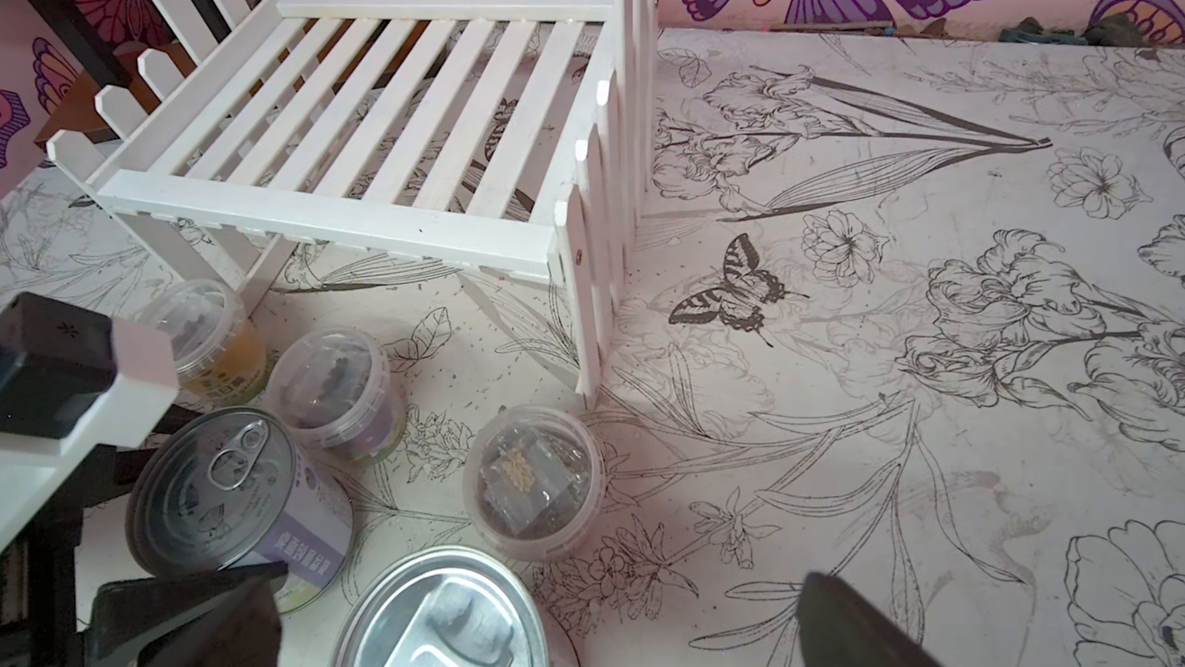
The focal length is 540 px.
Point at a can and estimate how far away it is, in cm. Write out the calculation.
Position in the image: (235, 500)
Edges: (141, 474), (351, 532)
Apparent size = √((351 − 141)² + (532 − 474)²) = 218 px
True size ≈ 10.3 cm
Depth = focal length × true size / apparent size = 540 × 10.3 / 218 = 25.5 cm
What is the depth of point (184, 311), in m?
0.367
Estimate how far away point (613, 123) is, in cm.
27.0
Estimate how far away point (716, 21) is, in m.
0.577
